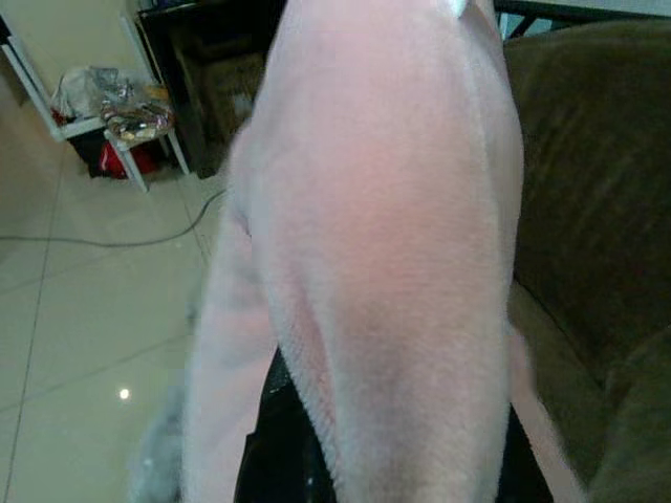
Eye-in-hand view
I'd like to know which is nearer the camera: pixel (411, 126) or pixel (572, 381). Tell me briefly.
Going with pixel (411, 126).
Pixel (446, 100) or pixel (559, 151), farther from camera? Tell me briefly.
Pixel (559, 151), I'd say.
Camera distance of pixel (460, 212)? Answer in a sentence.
That's 62 mm.
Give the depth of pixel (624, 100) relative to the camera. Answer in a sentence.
Its depth is about 526 mm.
